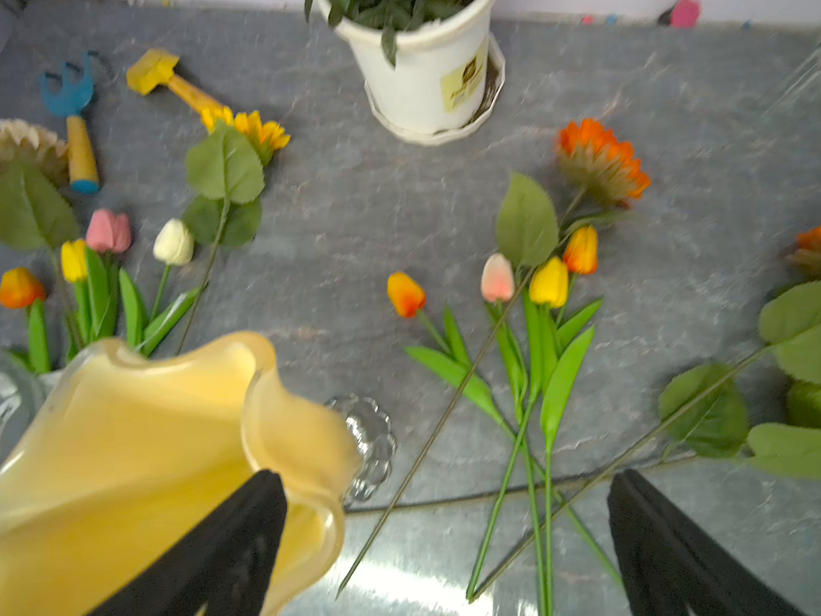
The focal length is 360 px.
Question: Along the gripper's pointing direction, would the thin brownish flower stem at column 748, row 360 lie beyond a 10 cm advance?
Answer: Yes.

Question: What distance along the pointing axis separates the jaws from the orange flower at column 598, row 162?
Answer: Estimated 28.5 cm.

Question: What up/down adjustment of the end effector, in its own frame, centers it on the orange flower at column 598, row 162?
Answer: In the gripper frame, the vertical correction needed to align with the orange flower at column 598, row 162 is 3.6 cm up.

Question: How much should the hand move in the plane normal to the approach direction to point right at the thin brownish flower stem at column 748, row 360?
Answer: It's 26.4 cm right and 10.4 cm down in the gripper's frame.

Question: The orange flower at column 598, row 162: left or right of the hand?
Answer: Pretty sure it's right.

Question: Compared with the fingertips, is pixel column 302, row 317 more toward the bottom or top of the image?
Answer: Pixel column 302, row 317 is closer to the top edge than the fingertips.

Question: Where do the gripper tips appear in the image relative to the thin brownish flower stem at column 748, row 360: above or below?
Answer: In the image, the gripper tips are below the thin brownish flower stem at column 748, row 360.

